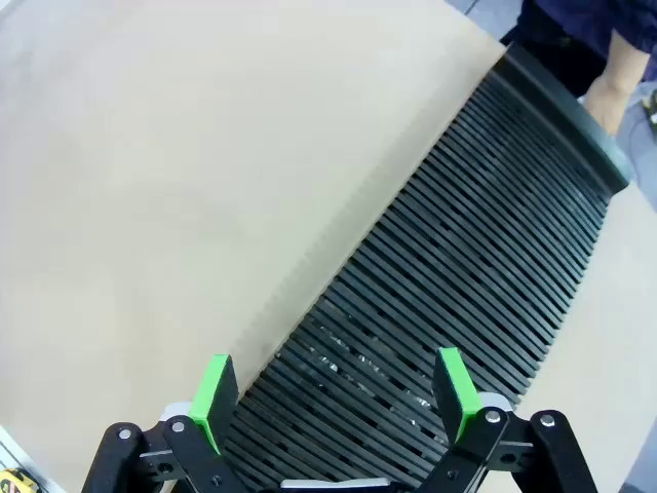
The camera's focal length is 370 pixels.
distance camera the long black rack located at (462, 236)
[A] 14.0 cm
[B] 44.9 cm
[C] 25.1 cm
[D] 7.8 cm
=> [C]
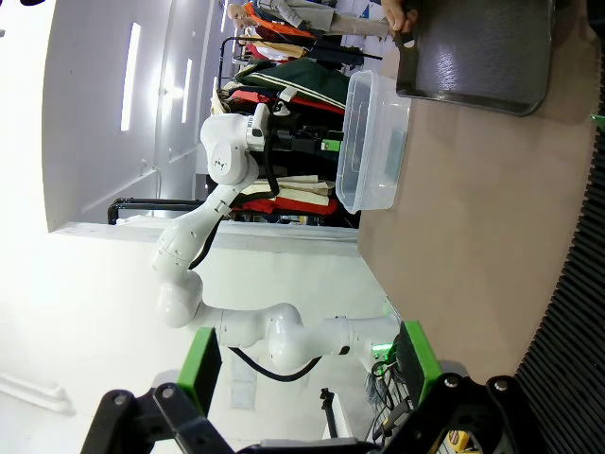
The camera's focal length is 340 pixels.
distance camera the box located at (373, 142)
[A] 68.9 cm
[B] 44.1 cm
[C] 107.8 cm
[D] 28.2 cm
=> [A]
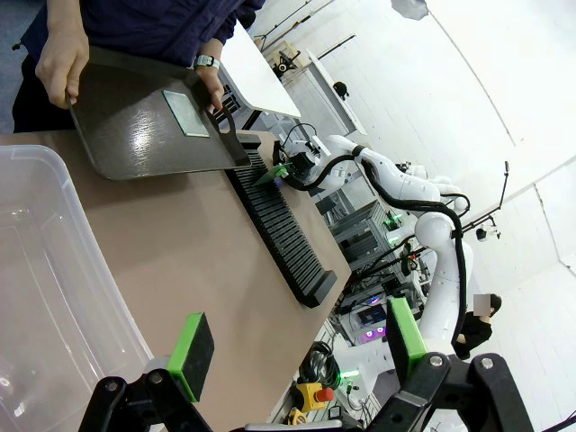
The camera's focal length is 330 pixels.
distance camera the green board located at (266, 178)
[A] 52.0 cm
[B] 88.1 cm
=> [B]
